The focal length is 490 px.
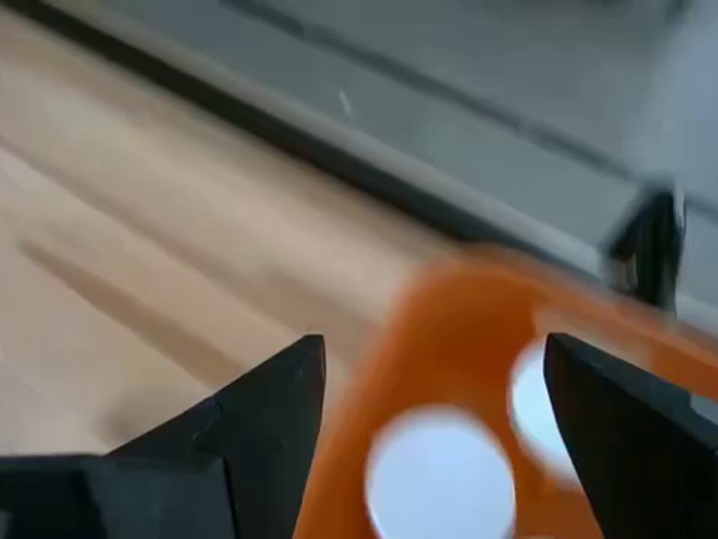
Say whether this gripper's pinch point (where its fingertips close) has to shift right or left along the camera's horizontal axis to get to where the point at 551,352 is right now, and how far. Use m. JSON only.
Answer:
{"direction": "right", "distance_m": 0.021}

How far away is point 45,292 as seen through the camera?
26.3 cm

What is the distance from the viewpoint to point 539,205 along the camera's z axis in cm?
148.2

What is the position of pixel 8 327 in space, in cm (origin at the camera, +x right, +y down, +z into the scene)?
(-17.2, 2.8, 25.1)

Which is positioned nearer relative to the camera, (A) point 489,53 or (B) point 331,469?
(B) point 331,469

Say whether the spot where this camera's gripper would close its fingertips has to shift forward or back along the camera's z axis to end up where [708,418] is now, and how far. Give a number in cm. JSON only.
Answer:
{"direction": "back", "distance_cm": 4.6}

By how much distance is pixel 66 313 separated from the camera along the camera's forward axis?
0.841 feet

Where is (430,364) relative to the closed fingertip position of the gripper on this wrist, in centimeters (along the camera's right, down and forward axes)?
(1.3, 2.4, 10.7)

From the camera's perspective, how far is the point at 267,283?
27.3 cm

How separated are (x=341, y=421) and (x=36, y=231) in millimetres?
224

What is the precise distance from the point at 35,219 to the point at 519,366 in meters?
0.28

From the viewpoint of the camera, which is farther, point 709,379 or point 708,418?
point 709,379

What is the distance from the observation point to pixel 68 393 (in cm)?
23.3

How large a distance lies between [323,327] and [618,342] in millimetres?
143

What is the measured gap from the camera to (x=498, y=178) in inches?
60.55

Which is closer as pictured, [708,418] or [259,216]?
[708,418]

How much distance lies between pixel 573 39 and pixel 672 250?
227.3 cm

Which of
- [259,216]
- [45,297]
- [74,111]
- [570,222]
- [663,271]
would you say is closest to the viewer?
[663,271]

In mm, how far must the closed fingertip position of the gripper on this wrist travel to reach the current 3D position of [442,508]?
56

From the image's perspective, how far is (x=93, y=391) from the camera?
23.4 centimetres

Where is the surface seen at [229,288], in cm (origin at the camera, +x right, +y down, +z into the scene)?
(-7.0, 1.0, 27.0)

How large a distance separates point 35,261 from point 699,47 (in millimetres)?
2786

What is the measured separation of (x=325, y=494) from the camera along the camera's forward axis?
159 millimetres

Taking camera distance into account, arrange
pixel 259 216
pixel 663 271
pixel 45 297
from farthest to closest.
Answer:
pixel 259 216 > pixel 45 297 > pixel 663 271

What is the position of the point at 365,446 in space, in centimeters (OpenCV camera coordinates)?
(0.3, 6.5, 17.8)

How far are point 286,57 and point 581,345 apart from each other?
6.440 feet

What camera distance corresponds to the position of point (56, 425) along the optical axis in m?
0.22
